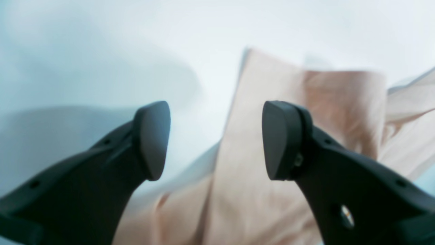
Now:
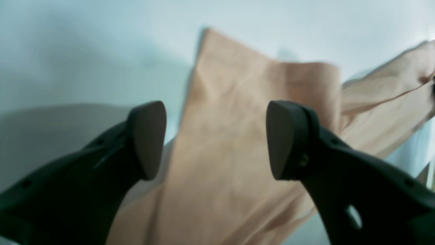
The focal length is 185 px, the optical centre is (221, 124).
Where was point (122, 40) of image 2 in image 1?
[163, 61]
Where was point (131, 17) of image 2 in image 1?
[170, 42]
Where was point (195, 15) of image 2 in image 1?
[223, 34]
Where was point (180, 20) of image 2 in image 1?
[211, 40]
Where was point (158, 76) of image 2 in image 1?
[192, 89]
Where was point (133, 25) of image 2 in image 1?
[172, 48]
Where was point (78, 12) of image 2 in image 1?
[131, 41]
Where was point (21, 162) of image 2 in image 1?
hidden
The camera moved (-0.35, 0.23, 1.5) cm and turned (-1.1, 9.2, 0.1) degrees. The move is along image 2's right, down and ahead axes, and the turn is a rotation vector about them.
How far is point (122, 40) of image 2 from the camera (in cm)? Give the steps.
Same point in image 1: (163, 61)
Lens distortion: small
With the camera's turn undone = (163, 61) rotated by (1.1, -9.2, -0.1) degrees = (128, 53)
Parallax in y = 53 - 40 = 13 px
Pixels from centre = 53 - 124 = -71 px
Depth = (focal length * move down - pixels from centre * move ahead) / parallax = (185 * 0.23 - (-71) * 1.5) / 13 = (42.55 - (-106.5)) / 13 = 149.05 / 13 = 11.5 cm
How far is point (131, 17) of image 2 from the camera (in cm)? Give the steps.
Same point in image 1: (170, 42)
Lens distortion: small
With the camera's turn undone = (170, 42) rotated by (1.1, -9.2, -0.1) degrees = (135, 33)
Parallax in y = 33 - 17 = 16 px
Pixels from centre = 33 - 124 = -91 px
Depth = (focal length * move down - pixels from centre * move ahead) / parallax = (185 * 0.23 - (-91) * 1.5) / 16 = (42.55 - (-136.5)) / 16 = 179.05 / 16 = 11.2 cm
